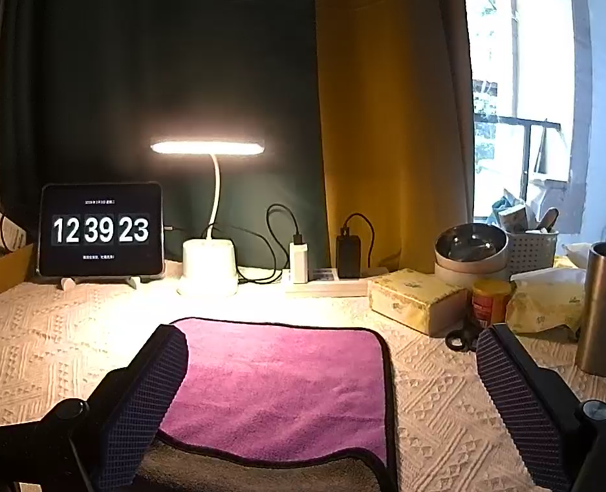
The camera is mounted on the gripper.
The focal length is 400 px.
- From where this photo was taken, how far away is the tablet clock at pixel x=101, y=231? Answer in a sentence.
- The tablet clock at pixel x=101, y=231 appears at a camera distance of 66.9 cm.
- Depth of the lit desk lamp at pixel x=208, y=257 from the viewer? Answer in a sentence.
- The z-distance from the camera to the lit desk lamp at pixel x=208, y=257 is 67.4 cm.
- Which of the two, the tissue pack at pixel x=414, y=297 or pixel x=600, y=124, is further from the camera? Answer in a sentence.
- Out of the tissue pack at pixel x=414, y=297 and pixel x=600, y=124, the one further from the camera is pixel x=600, y=124.
